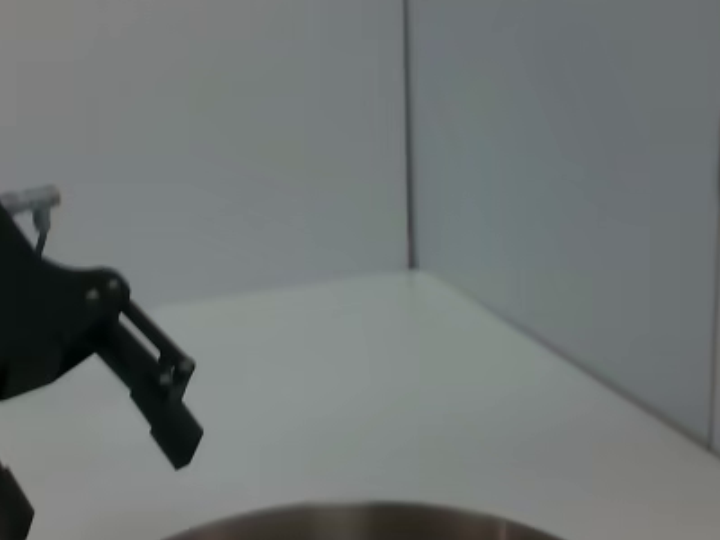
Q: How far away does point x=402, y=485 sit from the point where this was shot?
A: ~61.5 centimetres.
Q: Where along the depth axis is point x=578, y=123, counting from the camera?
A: ~70.6 centimetres.
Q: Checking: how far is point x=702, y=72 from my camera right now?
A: ~58.8 centimetres.
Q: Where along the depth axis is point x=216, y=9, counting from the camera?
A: ~84.6 centimetres.
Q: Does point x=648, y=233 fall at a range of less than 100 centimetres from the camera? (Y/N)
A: Y.
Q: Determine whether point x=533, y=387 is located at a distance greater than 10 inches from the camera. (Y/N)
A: Y.
